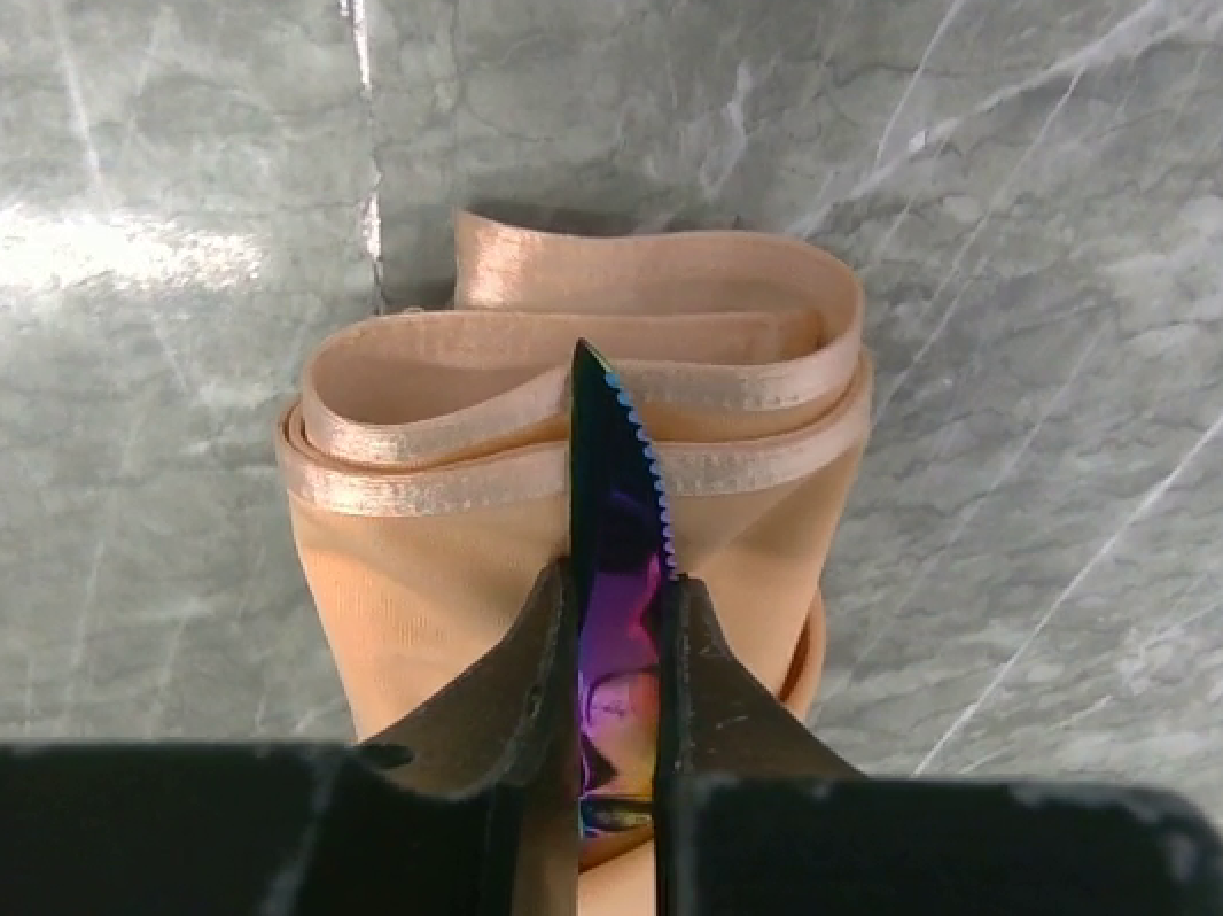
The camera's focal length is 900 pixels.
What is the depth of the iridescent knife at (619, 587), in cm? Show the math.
Actual span ≈ 1.2 cm
Opposite edges: (577, 589), (664, 586)
Span in pixels = √((664 − 577)² + (589 − 586)²) = 87 px
Distance from the camera = focal length × actual span ÷ span in pixels = 900 × 1.2 ÷ 87 = 12.4 cm
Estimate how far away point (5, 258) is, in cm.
12.4
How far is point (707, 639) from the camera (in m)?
0.110
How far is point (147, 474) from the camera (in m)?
0.145
